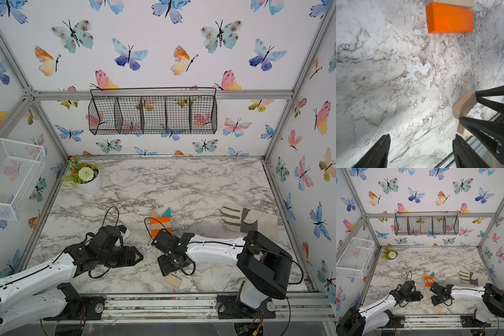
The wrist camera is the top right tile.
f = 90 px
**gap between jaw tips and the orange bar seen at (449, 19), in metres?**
About 0.143m

